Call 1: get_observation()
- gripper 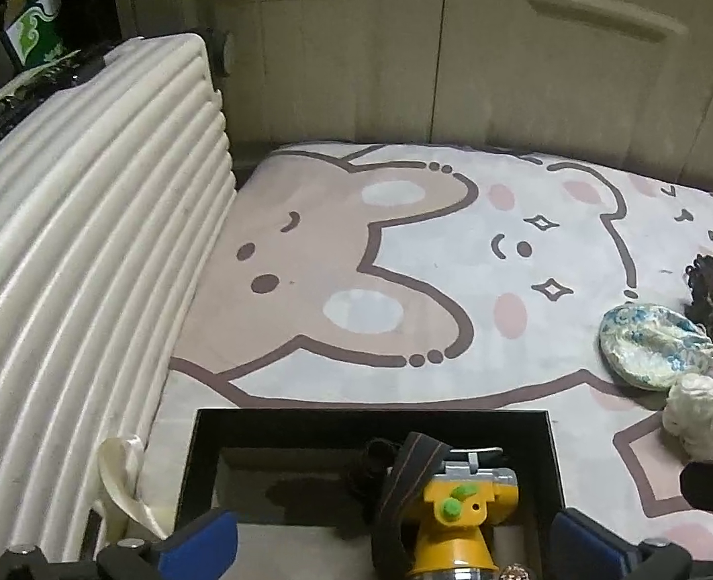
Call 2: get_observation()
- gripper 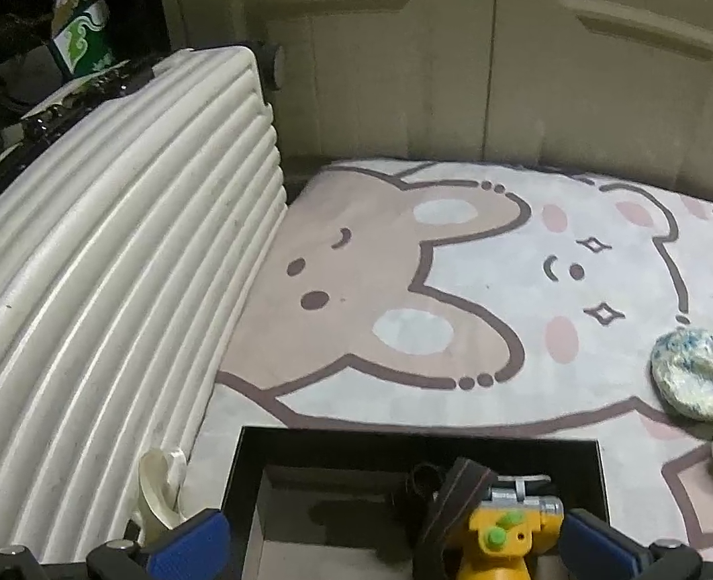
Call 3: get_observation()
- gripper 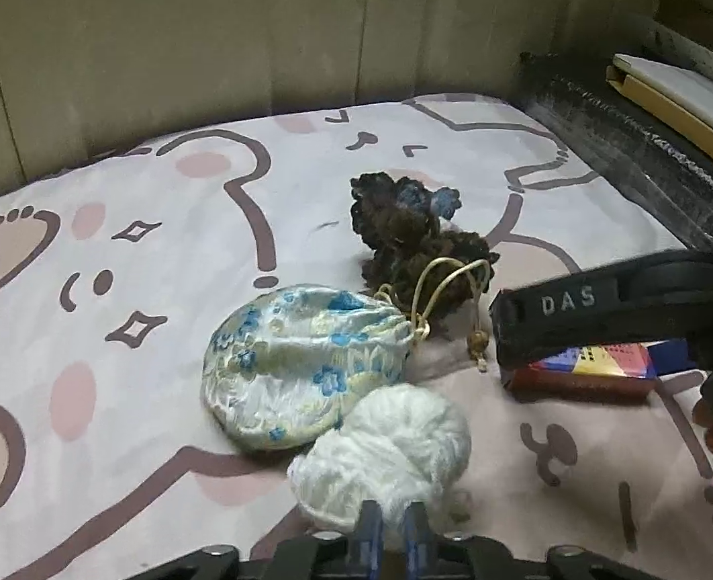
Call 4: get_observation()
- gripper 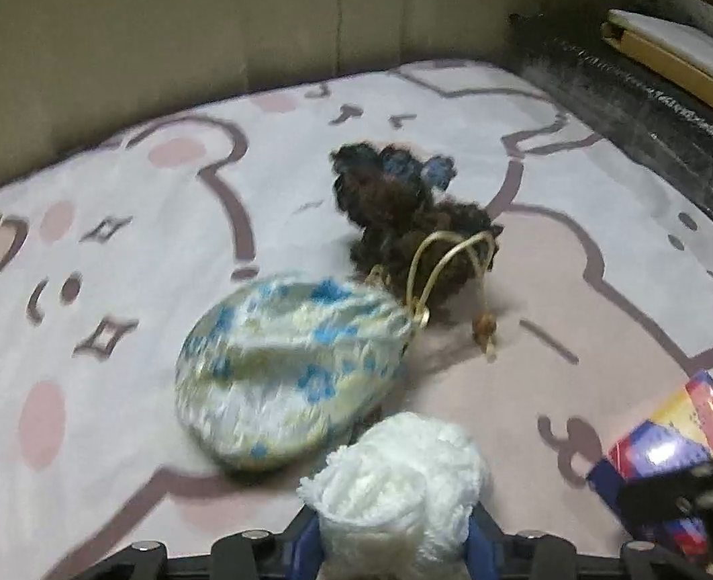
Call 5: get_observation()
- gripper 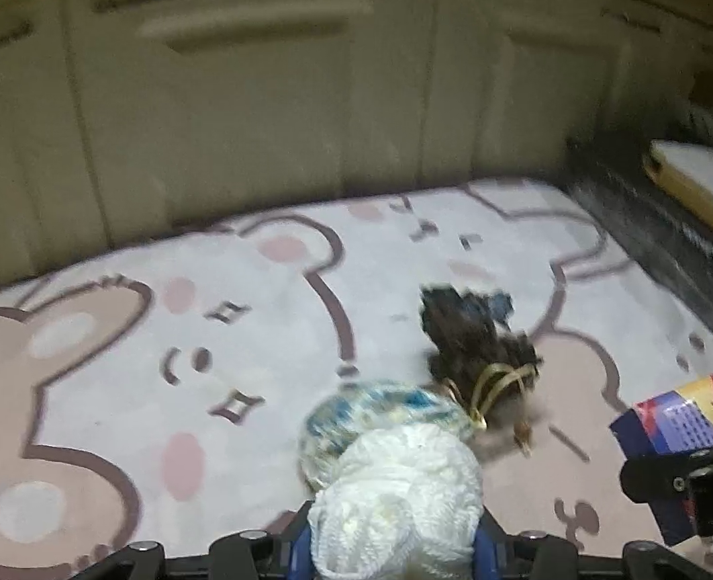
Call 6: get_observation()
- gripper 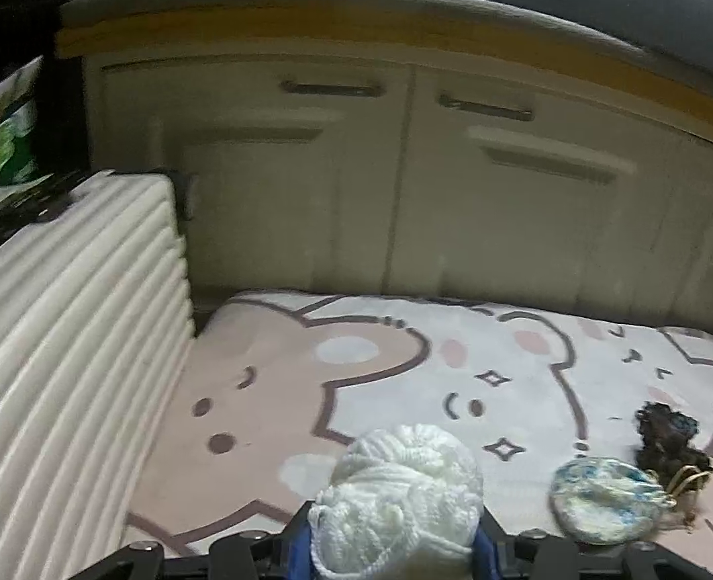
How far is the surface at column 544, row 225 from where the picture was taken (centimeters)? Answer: 58.7
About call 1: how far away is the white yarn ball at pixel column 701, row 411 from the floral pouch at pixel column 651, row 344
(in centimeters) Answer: 7.2
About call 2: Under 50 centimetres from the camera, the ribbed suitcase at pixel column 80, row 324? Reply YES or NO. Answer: YES
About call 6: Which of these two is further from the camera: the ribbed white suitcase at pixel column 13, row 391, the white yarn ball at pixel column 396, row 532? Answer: ribbed white suitcase
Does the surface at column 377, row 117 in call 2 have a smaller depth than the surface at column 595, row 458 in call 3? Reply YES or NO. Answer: NO
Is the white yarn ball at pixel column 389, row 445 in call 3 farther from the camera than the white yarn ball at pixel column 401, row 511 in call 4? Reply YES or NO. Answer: YES
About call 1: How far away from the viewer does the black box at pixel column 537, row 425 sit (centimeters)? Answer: 25.3
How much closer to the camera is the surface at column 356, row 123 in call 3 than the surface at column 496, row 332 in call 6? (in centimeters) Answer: 10.3
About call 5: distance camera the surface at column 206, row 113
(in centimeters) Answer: 45.4
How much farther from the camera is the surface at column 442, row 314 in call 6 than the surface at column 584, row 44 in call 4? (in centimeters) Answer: 17.1
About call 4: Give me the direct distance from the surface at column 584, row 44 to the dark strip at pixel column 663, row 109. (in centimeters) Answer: 11.9
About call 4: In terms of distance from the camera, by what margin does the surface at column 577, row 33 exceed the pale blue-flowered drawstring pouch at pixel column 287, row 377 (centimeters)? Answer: 26.0
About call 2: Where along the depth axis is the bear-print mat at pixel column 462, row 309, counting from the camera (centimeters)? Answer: 40.6
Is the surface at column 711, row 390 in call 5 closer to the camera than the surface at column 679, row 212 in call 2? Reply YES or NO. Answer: YES
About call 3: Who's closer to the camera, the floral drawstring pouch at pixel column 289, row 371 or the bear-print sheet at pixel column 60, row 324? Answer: floral drawstring pouch
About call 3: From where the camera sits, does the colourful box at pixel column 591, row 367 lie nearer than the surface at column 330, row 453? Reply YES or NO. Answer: NO
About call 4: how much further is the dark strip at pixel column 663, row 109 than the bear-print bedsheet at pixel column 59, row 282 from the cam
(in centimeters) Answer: 8.6
